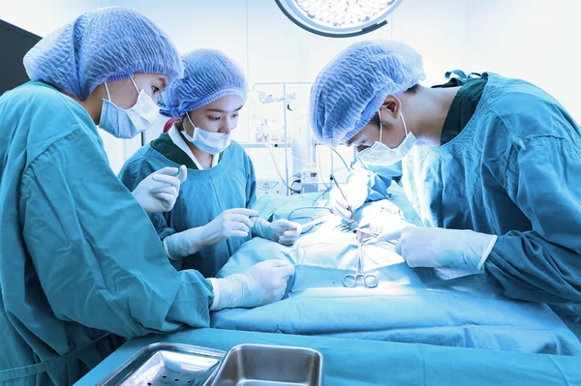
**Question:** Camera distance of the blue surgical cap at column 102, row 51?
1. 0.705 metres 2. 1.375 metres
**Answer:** 1

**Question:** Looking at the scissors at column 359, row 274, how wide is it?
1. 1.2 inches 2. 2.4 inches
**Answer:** 2

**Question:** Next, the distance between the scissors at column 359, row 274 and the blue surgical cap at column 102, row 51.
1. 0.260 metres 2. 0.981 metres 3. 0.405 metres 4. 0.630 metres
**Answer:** 4

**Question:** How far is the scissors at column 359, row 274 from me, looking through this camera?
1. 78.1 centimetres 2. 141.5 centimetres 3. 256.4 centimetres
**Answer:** 1

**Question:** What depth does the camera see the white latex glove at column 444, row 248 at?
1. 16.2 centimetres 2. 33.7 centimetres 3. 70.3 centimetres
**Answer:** 3

